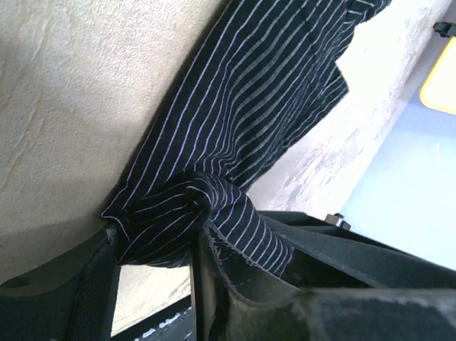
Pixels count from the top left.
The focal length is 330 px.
Q1. Is the cloth at (261, 86) located at the right of the gripper, in this picture?
A1. yes

Q2. How far forward is the cloth at (261, 86), measured from the fingertips along where the gripper points, in centimetres?
A2. 5.9 centimetres in the pointing direction.

